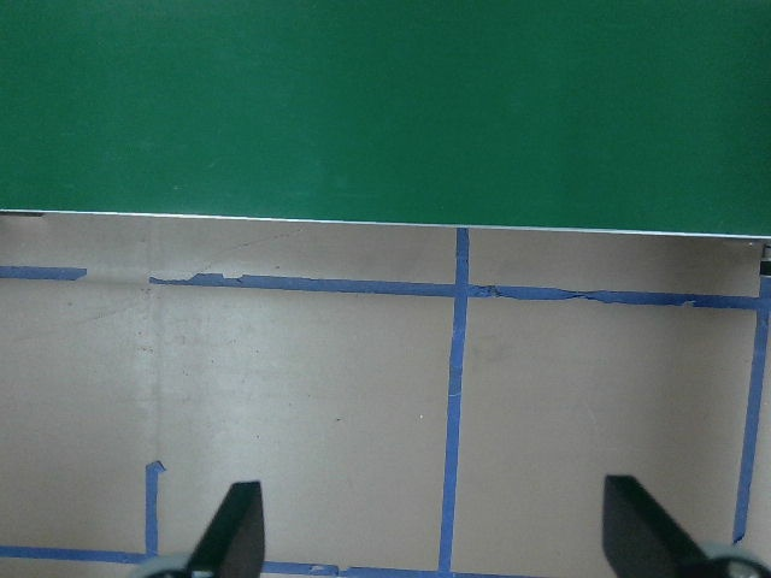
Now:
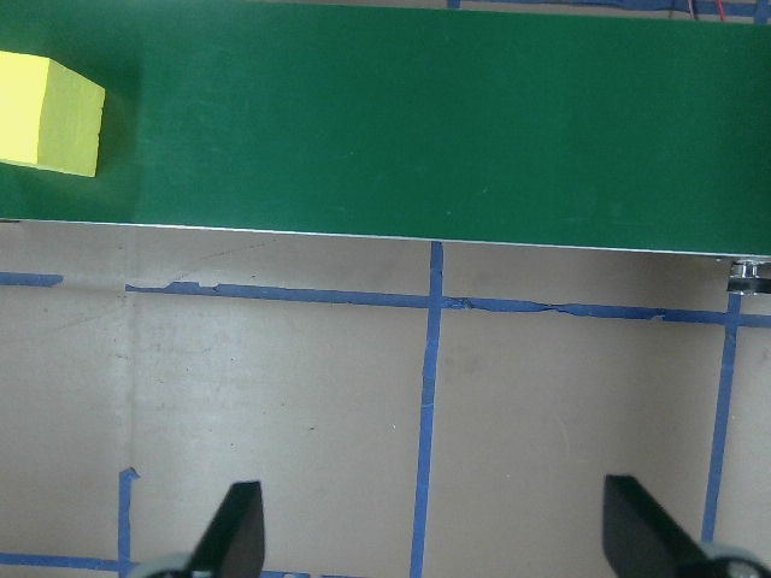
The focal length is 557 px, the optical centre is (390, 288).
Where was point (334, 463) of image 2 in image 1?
[361, 454]
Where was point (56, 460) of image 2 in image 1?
[82, 454]
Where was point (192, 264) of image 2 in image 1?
[216, 255]
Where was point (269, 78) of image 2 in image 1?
[295, 65]
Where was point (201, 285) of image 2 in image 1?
[225, 277]
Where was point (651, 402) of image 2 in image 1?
[681, 390]
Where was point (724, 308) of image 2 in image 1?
[756, 293]
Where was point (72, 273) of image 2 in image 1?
[96, 267]
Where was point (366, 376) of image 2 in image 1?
[393, 366]
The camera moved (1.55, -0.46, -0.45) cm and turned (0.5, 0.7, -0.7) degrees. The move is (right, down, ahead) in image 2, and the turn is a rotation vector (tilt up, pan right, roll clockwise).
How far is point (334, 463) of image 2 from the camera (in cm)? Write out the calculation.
Match in image 1: (361, 454)
Lens distortion: small
With the camera's turn undone = (361, 454) rotated by (-0.5, -0.7, 0.7) degrees = (352, 459)
Shift in x = 352 - 334 = 18 px
Pixels from centre = 352 - 390 = -38 px
Depth = (focal length * move right - pixels from centre * move ahead) / shift = (557 * 1.55 - (-38) * (-0.45)) / 18 = (863.35 - 17.1) / 18 = 846.25 / 18 = 47.0 cm
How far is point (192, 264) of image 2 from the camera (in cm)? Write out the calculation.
Match in image 1: (216, 255)
Lens distortion: small
With the camera's turn undone = (216, 255) rotated by (-0.5, -0.7, 0.7) degrees = (209, 258)
Shift in x = 209 - 192 = 17 px
Pixels from centre = 209 - 390 = -181 px
Depth = (focal length * move right - pixels from centre * move ahead) / shift = (557 * 1.55 - (-181) * (-0.45)) / 17 = (863.35 - 81.45) / 17 = 781.9 / 17 = 46.0 cm
